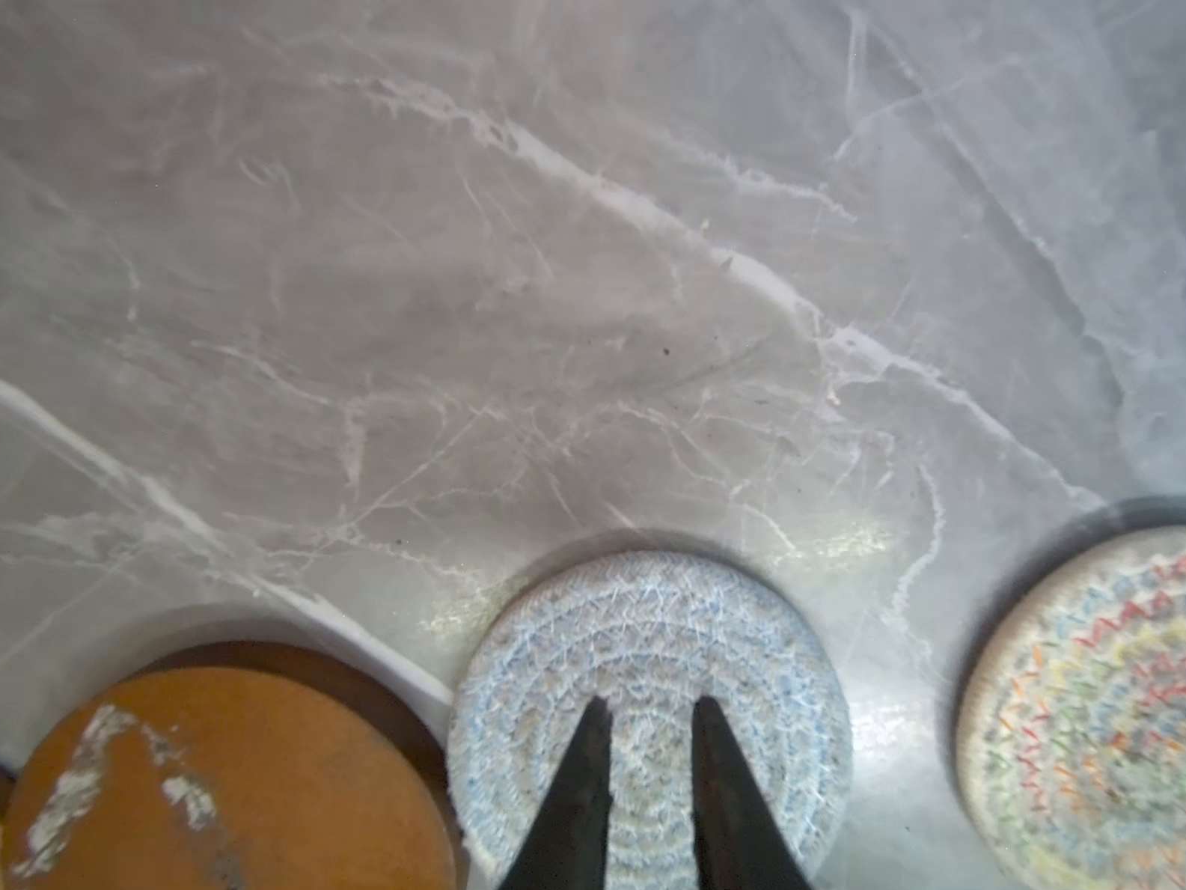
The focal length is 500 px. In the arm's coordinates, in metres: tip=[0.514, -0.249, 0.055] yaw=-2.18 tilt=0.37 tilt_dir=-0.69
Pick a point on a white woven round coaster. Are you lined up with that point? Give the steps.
White woven round coaster: at (652, 631)
Spot straight below the gripper: (644, 649)
Gap right in the picture ≈ 0.002 m
Gap up in the picture ≈ 0.005 m
Picture right, in the arm's axes = (cos(yaw), sin(yaw)) = (cos(-2.18), sin(-2.18)) = (-0.572, -0.820)
Picture up, in the arm's axes = (-sin(yaw), cos(yaw)) = (0.820, -0.572)
Move = gap right × picture right + gap up × picture up = 0.002 × (-0.572, -0.820) + 0.005 × (0.820, -0.572) = (0.003, -0.004) m
Goal = tip + move = (0.514, -0.249) + (0.003, -0.004) = (0.517, -0.253) m
Length of the move = √(0.003² + (-0.004)²) = 0.005 m
Lined up (within 0.02 m)? 0.005 < 0.02, so yes
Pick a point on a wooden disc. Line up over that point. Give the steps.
Wooden disc: at (214, 784)
Spot straight below the gripper: (644, 649)
Gap right in the picture ≈ -0.104 m
Gap up in the picture ≈ -0.029 m
Picture right, in the arm's axes = (cos(yaw), sin(yaw)) = (cos(-2.18), sin(-2.18)) = (-0.572, -0.820)
Picture up, in the arm's axes = (-sin(yaw), cos(yaw)) = (0.820, -0.572)
Move = gap right × picture right + gap up × picture up = -0.104 × (-0.572, -0.820) + (-0.029) × (0.820, -0.572) = (0.036, 0.102) m
Goal = tip + move = (0.514, -0.249) + (0.036, 0.102) = (0.550, -0.147) m
Length of the move = √(0.036² + 0.102²) = 0.108 m
Lined up before the move (within 0.02 m)? 0.108 ≥ 0.02, so no
